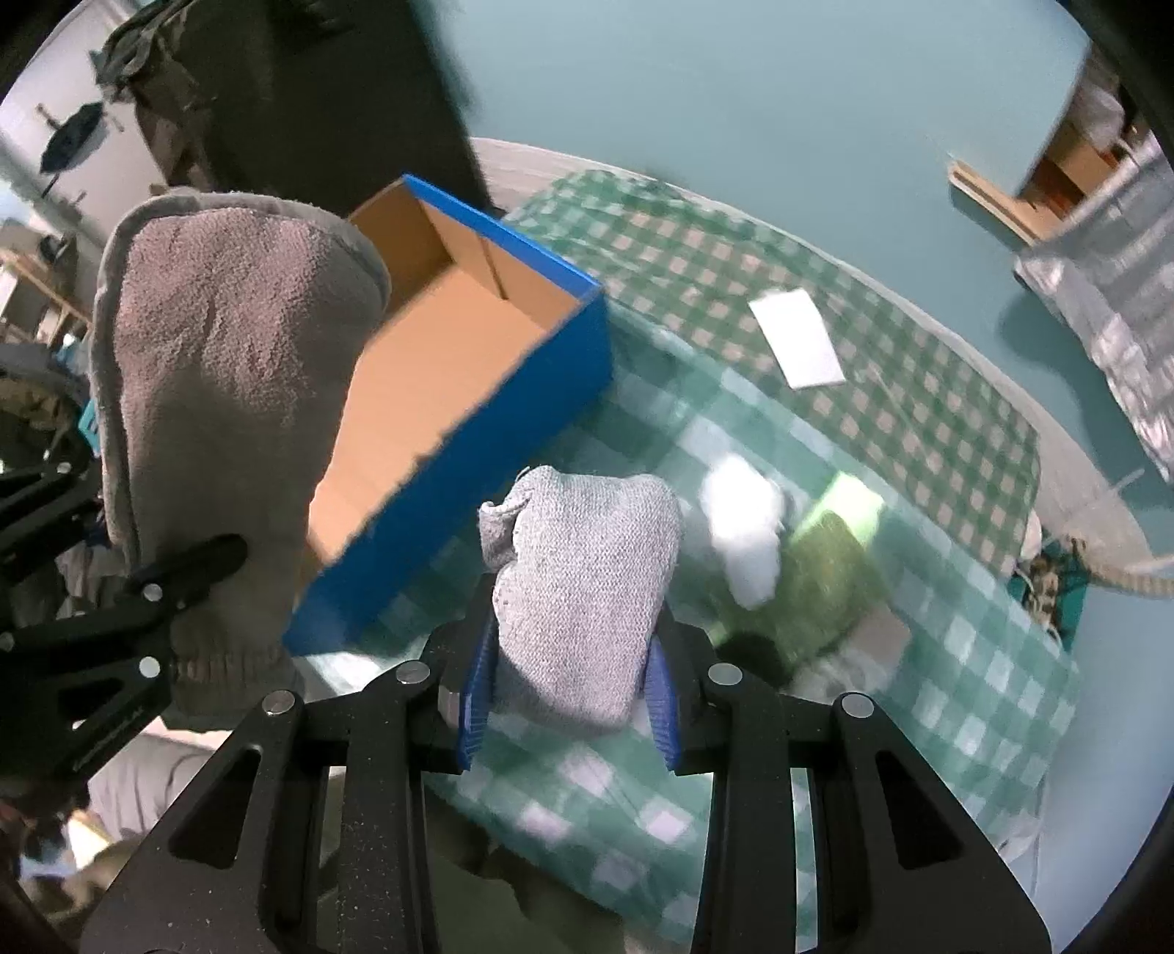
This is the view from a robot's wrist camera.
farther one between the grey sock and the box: the box
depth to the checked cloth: 24.7 cm
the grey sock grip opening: 3.7 cm
